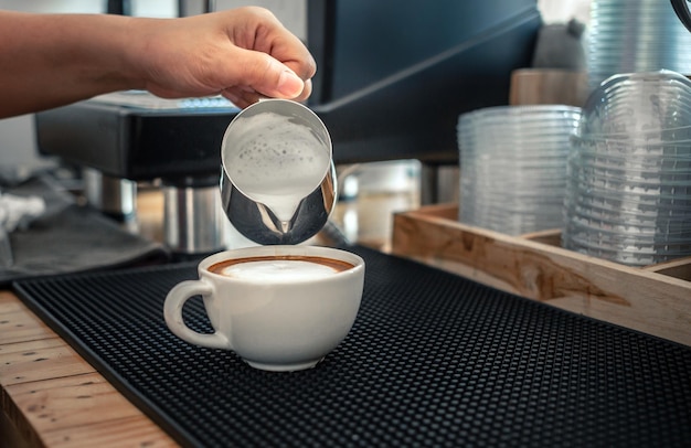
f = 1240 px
Width-wise, the stainless steel milk pitcher at (277, 172) comes in at 8.1 cm.
The physical length of the white ceramic cup at (272, 308) comes to roughly 12.8 cm.
The distance between the camera and the stainless steel milk pitcher at (277, 172) comes out to 88.0 cm.
A string stretched from the white ceramic cup at (272, 308) to the stainless steel milk pitcher at (277, 172) would measure 11.8 cm.
